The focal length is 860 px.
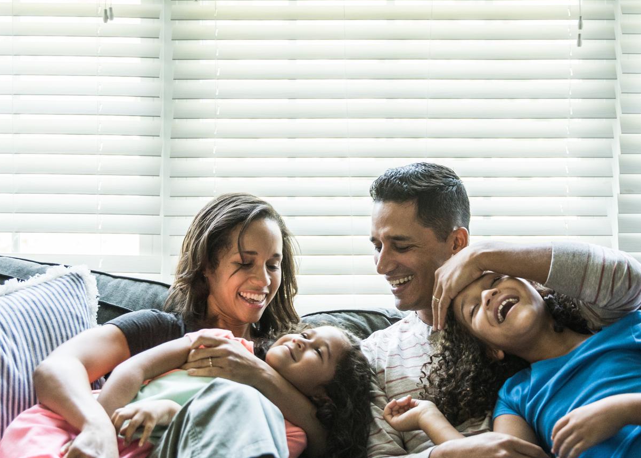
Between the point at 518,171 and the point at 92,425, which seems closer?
the point at 92,425

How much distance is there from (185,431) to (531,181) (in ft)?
4.63

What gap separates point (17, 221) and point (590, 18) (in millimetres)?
1789

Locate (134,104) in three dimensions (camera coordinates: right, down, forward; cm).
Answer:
(-54, -37, 256)

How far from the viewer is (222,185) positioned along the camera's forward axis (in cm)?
254

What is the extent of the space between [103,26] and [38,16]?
0.20 m

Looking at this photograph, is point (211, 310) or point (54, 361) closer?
point (54, 361)

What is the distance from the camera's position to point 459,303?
174 centimetres

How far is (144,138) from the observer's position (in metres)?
2.57

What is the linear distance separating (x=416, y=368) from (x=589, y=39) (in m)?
1.24

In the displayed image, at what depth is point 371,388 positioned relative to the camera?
5.94 feet

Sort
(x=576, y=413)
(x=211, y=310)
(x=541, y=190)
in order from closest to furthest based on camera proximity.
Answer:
(x=576, y=413) < (x=211, y=310) < (x=541, y=190)

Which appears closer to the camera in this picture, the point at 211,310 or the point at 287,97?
the point at 211,310

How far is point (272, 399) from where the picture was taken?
173 centimetres

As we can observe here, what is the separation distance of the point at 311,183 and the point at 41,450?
1.21 metres

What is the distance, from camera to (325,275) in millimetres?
2536

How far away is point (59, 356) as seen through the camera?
1.72 metres

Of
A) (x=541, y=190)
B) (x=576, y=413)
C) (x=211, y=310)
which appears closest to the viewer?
(x=576, y=413)

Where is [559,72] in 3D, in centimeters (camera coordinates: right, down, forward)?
(71, -46, 251)

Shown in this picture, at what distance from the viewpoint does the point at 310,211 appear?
252cm

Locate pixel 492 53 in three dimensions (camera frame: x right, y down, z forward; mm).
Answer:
(506, -516, 2515)

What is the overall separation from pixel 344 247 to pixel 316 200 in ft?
0.53

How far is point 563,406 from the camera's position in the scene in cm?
160
